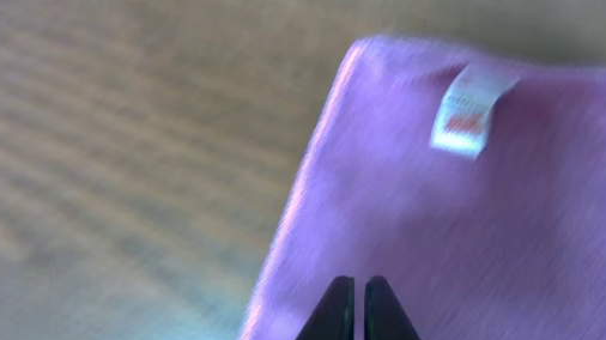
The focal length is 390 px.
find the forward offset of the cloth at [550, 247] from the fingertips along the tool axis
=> Still 1.9 inches.
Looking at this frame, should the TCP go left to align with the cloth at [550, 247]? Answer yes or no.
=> No.
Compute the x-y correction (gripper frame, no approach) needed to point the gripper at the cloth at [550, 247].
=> Move the gripper 2.9 inches right and 1.0 inches down.
